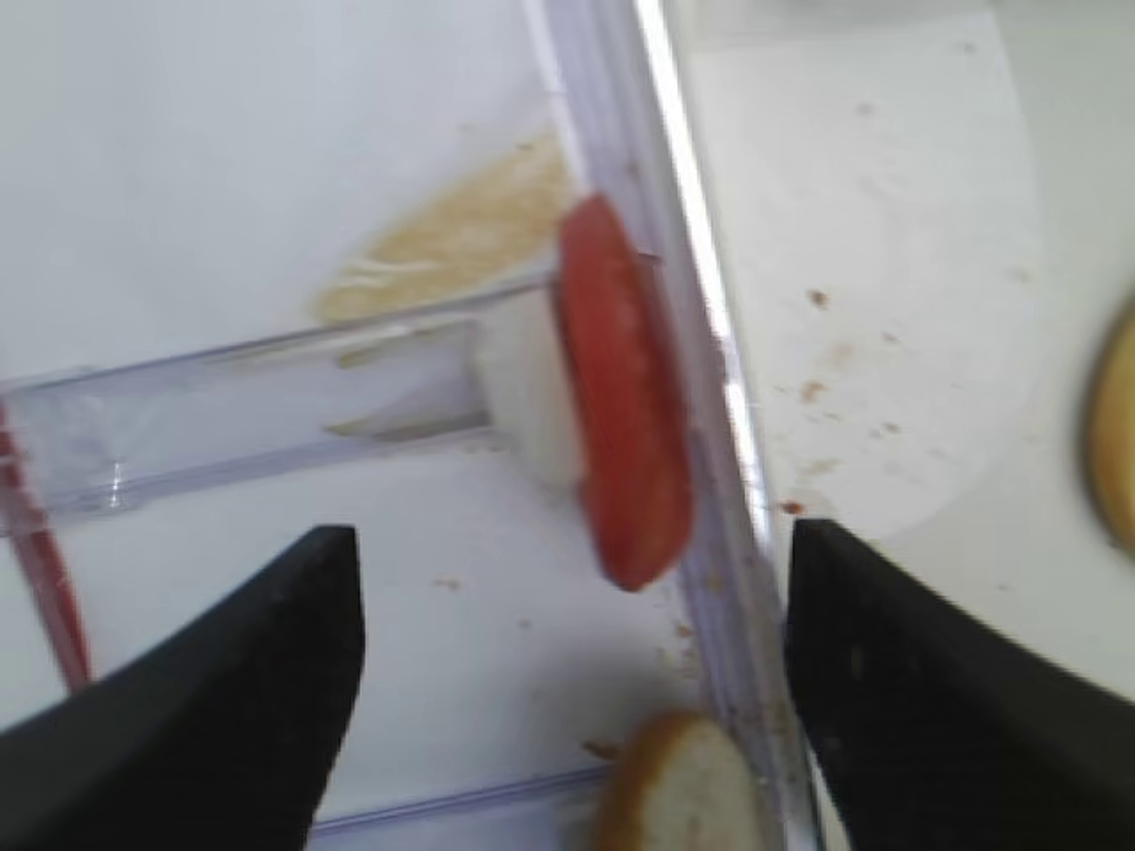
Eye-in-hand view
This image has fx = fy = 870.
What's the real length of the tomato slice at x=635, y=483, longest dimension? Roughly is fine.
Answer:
The estimate for the length of the tomato slice at x=635, y=483 is 82 mm.
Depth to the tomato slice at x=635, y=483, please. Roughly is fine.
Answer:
Relative to the camera, the tomato slice at x=635, y=483 sits at a depth of 174 mm.
